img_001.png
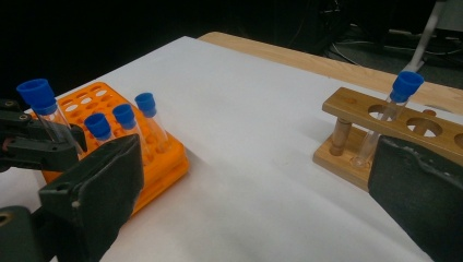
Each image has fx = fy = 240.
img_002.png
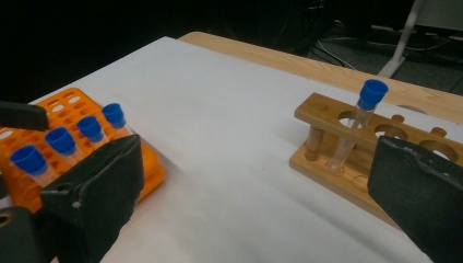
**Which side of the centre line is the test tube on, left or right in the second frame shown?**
left

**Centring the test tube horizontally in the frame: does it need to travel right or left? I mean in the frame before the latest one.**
right

